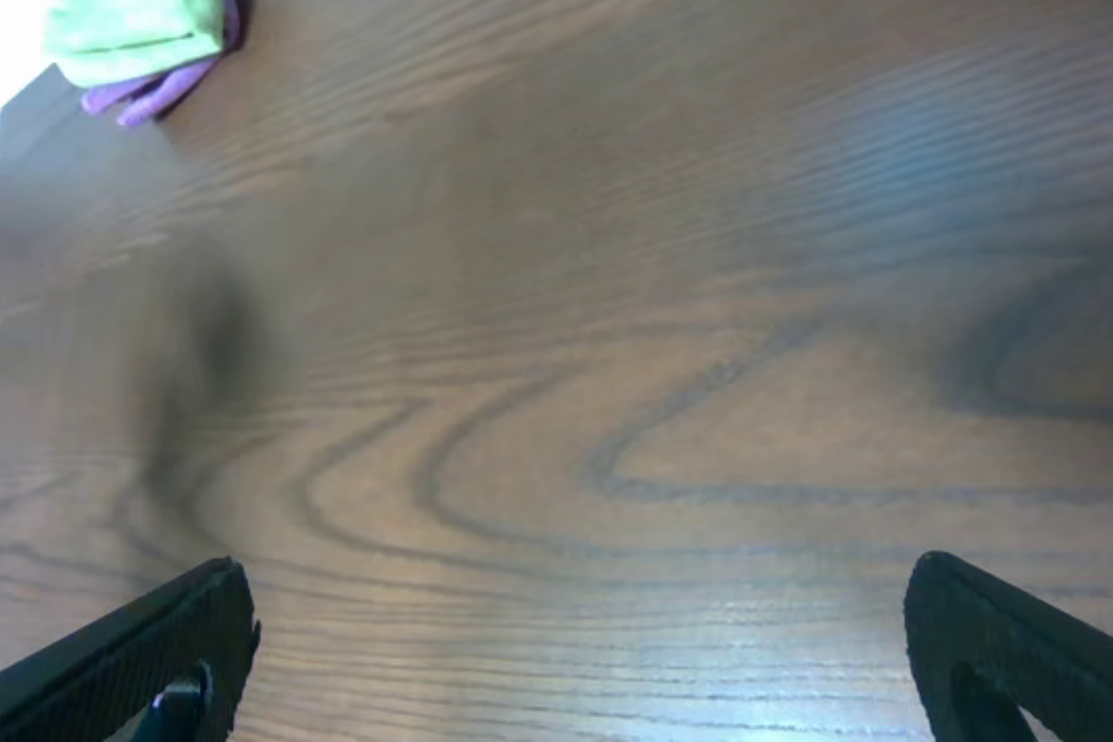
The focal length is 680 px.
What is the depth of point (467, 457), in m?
0.32
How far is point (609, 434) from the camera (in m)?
0.28
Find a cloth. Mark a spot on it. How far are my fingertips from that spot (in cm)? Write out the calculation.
Where the fingertips would meet: at (565, 612), depth ≈ 9.5 cm
Cloth: at (121, 34), depth ≈ 51.8 cm
Ahead = object depth − fingertip depth = 51.8 − 9.5 = 42.3 cm
Right of the fingertips ≈ -34.5 cm
Down from the fingertips ≈ -29.0 cm
Straight-line distance = √(ahead² + right² + down²) = √(42.3² + (-34.5)² + (-29.0)²) = 61.8 cm
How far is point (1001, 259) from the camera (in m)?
0.22
